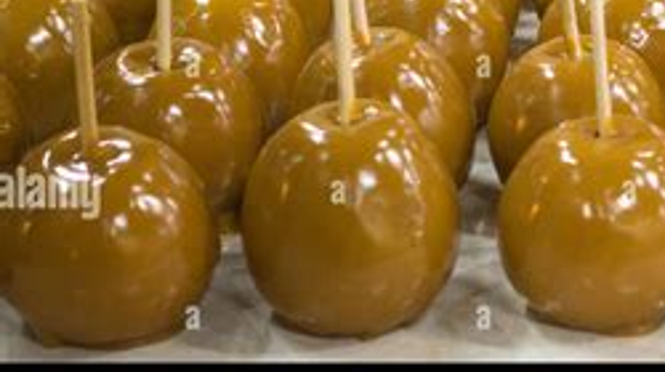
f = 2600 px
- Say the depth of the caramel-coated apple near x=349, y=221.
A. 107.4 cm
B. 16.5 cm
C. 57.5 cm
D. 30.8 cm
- A
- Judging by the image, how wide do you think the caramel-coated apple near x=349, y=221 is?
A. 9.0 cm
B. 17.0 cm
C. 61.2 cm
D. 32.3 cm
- A
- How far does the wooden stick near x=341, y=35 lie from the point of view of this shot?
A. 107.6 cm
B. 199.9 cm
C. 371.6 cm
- A
